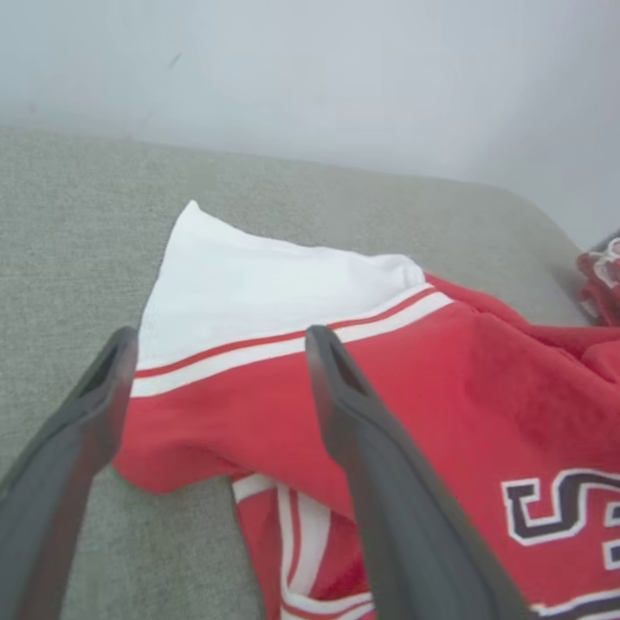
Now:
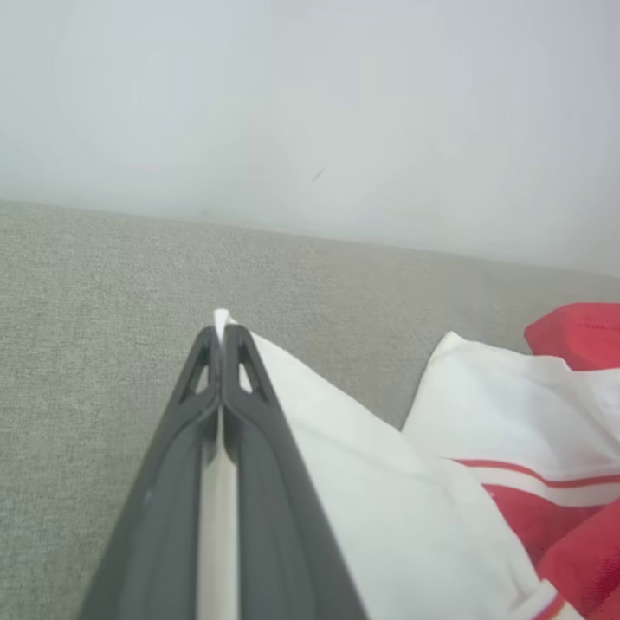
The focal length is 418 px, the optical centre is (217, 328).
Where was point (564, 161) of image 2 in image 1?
[451, 55]
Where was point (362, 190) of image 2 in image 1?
[226, 83]
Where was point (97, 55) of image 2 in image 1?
out of view
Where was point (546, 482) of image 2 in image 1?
hidden
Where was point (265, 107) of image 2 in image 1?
out of view
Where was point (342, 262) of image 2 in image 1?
[172, 181]
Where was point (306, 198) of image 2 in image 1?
[158, 93]
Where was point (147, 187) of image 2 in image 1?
out of view
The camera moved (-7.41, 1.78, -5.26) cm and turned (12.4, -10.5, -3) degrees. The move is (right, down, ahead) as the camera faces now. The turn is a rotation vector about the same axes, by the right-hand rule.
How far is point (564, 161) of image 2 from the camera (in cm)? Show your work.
In image 1: (451, 55)
Lens distortion: too large to triangulate
Depth ~ 50.5 cm
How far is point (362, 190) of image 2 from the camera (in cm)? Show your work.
In image 1: (226, 83)
Lens distortion: small
Without the rotation = (226, 83) rotated by (-12.4, 10.5, 3) degrees = (309, 191)
Parallax in x = 309 - 362 = -53 px
Pixels from centre = 309 - 217 = 92 px
Depth = (focal length * move right - pixels from centre * move ahead) / parallax = (418 * (-7.41) - 92 * (-5.26)) / (-53) = (-3097.38 - (-483.92)) / (-53) = -2613.46 / (-53) = 49.3 cm
